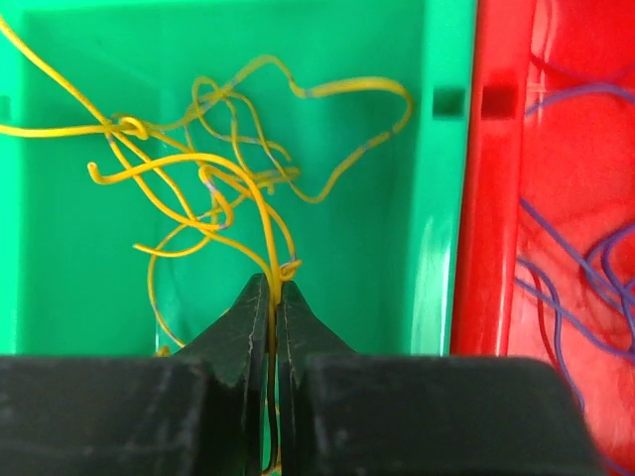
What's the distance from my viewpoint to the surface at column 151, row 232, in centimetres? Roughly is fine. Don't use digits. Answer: eighteen centimetres
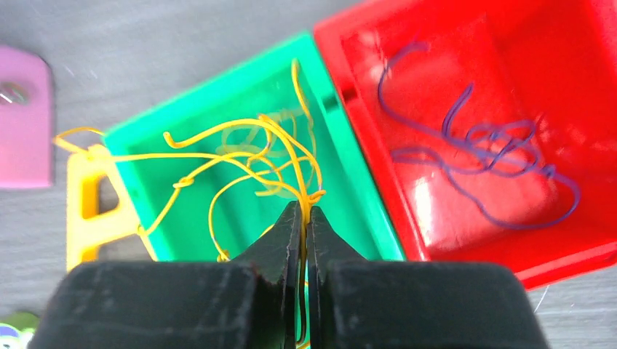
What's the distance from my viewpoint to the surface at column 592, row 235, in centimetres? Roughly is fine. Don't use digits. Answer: eighteen centimetres
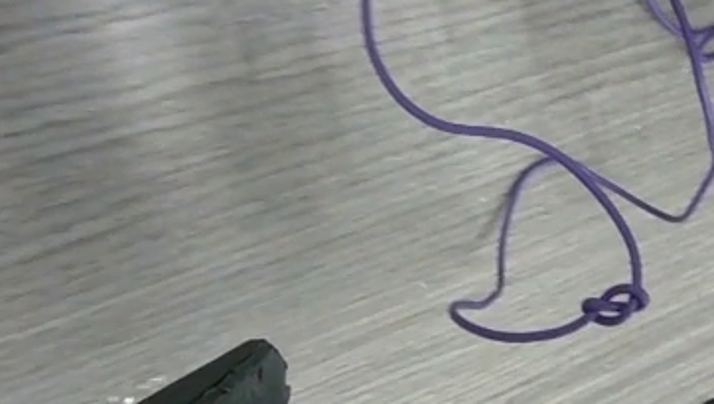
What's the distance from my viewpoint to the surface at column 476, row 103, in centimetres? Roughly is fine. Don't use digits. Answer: twenty-one centimetres
